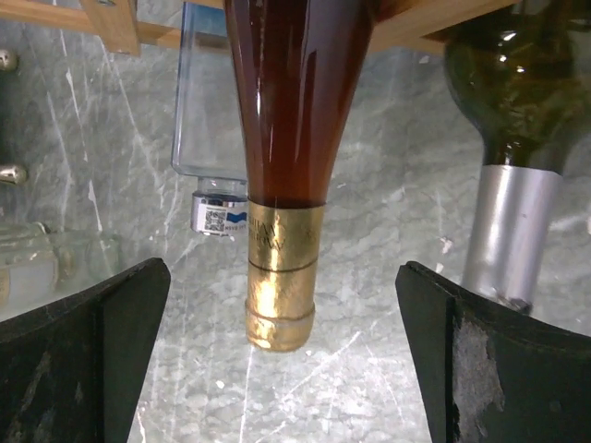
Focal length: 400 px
> Can you tell if the spot at pixel (384, 149) is more than 20 inches away from the camera? Yes or no?
no
> What margin of depth does the spot at pixel (60, 68) have over the spot at pixel (251, 42)? I need it in inches. A rough figure will do. Answer in a sentence.
Behind the spot at pixel (251, 42), at a greater camera distance, sits the spot at pixel (60, 68), by 11 inches.
> What distance separates the spot at pixel (42, 251) from the camera? I need it in inches. A rough figure will do. Answer in a sentence.
The range from the camera to the spot at pixel (42, 251) is 16 inches.
